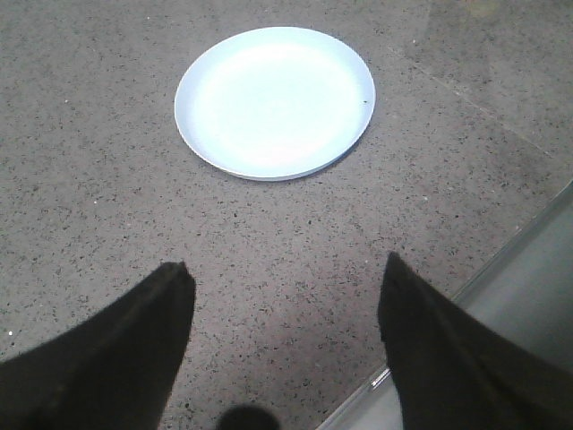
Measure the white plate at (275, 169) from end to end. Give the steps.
Actual size ≈ 18.3 cm
Endpoints: (174, 104), (374, 104)
Apparent size = 374 - 174 = 200 px
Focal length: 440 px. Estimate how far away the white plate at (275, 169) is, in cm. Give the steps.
Distance from the camera = focal length × actual size / apparent size = 440 × 18.3 / 200 = 40.3 cm
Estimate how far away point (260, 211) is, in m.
0.360
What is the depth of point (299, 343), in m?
0.304
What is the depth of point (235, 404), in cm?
28.7
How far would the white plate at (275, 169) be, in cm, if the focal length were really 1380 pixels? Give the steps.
Distance from the camera = focal length × actual size / apparent size = 1380 × 18.3 / 200 = 126.3 cm
